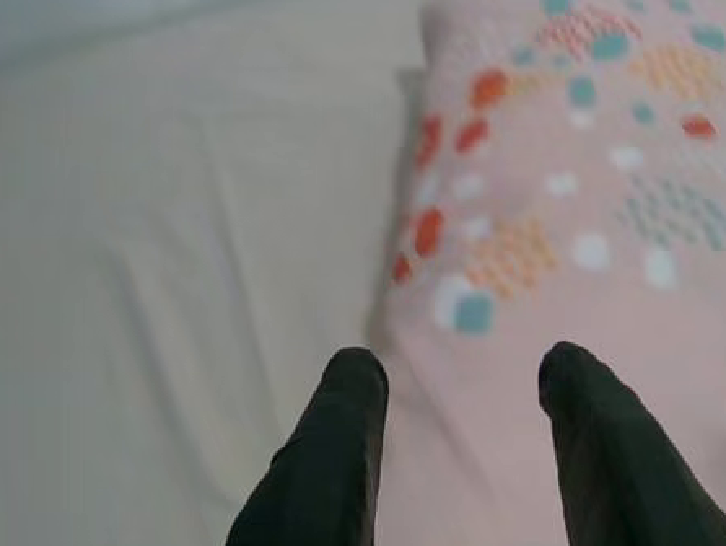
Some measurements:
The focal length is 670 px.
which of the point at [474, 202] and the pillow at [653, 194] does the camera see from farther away The point at [474, 202] is farther.
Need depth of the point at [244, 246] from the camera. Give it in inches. I'd say 24.3 inches.
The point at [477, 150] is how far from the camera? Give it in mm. The point at [477, 150] sits about 443 millimeters away.
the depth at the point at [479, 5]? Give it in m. 0.536 meters.
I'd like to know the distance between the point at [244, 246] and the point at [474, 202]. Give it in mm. Around 268 millimeters, point to point.
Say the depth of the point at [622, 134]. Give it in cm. Roughly 39.4 centimeters.
